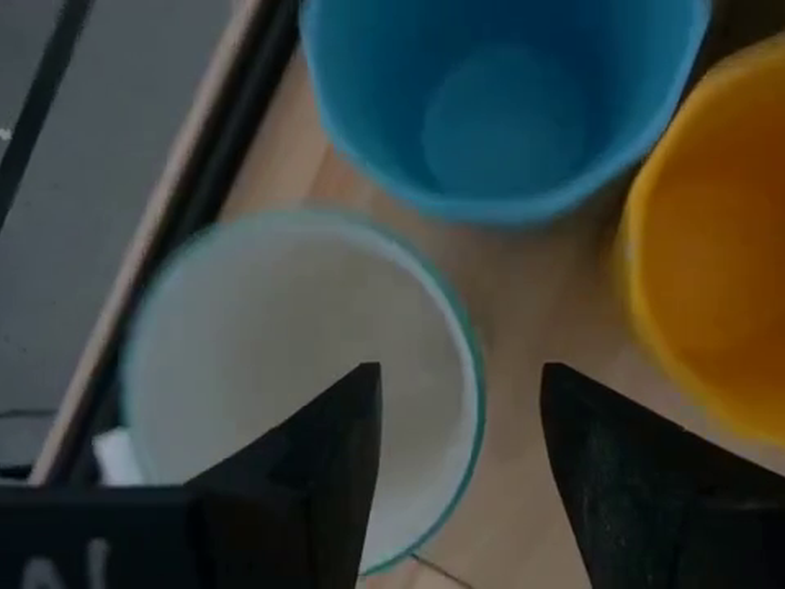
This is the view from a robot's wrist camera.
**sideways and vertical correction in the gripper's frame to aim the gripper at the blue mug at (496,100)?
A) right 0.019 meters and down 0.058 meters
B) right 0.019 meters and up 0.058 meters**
B

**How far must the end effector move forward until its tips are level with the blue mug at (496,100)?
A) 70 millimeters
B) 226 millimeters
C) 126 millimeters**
C

